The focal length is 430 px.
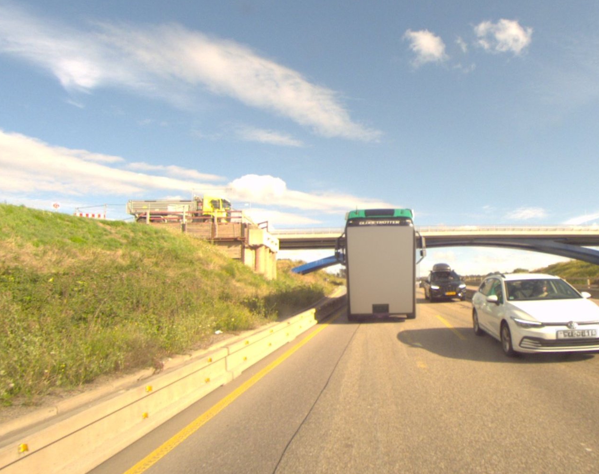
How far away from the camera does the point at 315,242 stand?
67444 mm

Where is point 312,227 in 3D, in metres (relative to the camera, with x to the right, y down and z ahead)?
(2.56, -1.31, 65.68)

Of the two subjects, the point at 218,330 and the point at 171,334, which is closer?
the point at 171,334

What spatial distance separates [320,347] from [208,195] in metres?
33.3

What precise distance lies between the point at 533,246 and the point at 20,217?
2658 inches

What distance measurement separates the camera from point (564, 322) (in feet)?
22.7

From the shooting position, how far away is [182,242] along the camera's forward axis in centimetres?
3264

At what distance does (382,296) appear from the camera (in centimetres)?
1319

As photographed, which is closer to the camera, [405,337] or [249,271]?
[405,337]

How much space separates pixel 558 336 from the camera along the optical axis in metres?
6.68

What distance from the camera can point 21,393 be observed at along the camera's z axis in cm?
602

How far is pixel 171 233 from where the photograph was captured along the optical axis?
35283 millimetres

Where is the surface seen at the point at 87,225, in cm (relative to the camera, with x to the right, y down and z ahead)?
(-1130, -50, 2759)

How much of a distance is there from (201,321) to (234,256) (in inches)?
1056

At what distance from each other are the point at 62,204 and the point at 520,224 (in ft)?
187

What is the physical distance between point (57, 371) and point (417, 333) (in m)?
8.38

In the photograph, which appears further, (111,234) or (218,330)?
(111,234)

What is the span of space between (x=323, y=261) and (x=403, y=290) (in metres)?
53.5

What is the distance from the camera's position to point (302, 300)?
20.8 m

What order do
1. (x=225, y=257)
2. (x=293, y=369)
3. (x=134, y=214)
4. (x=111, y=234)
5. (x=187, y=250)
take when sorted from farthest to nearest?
(x=134, y=214)
(x=225, y=257)
(x=187, y=250)
(x=111, y=234)
(x=293, y=369)

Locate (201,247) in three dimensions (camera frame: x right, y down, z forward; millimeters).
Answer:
(-6552, 854, 33548)

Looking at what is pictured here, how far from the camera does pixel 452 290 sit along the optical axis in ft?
70.7

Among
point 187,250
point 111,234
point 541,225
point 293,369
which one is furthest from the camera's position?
point 541,225
